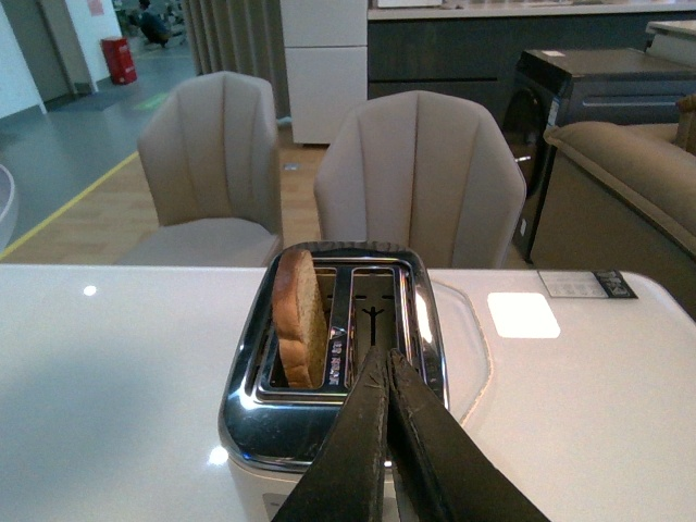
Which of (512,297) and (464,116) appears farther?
(464,116)

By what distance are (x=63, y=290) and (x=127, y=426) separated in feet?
1.134

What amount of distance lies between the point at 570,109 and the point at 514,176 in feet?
3.251

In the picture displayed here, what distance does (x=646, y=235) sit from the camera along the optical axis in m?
1.208

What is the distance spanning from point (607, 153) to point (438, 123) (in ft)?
2.254

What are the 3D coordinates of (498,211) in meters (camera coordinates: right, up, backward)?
(0.361, 0.131, -1.038)

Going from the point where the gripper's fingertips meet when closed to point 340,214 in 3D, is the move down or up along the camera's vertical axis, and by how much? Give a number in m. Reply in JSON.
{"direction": "up", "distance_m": 0.151}

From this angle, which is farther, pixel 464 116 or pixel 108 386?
pixel 464 116

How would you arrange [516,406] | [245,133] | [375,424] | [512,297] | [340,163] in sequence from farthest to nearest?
[245,133]
[340,163]
[512,297]
[516,406]
[375,424]

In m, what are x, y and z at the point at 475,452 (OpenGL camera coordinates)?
(0.020, -0.030, -0.068)

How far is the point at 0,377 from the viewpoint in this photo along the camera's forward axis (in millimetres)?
563

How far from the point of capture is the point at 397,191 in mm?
1133

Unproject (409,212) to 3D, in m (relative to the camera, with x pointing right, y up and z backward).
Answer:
(0.165, 0.144, -1.169)

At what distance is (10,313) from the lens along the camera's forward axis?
2.212ft

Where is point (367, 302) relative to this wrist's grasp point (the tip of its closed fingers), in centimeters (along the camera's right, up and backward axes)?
(1.1, -1.4, -33.0)

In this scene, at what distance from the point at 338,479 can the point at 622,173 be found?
1516 millimetres

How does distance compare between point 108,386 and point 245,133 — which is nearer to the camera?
point 108,386

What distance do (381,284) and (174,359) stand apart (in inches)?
13.21

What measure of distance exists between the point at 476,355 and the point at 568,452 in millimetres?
155

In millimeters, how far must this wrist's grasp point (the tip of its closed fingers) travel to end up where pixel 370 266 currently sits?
313

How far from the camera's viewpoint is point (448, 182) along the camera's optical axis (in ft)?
3.604

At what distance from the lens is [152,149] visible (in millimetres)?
1383

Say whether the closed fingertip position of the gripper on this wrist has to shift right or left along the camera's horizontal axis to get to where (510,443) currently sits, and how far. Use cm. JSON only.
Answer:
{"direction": "right", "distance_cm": 16.9}

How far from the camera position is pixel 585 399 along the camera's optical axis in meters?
0.516

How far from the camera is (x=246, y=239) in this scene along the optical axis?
140.6 centimetres

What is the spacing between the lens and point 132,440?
484mm

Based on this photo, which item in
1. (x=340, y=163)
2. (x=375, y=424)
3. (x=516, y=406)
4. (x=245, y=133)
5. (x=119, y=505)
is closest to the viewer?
(x=375, y=424)
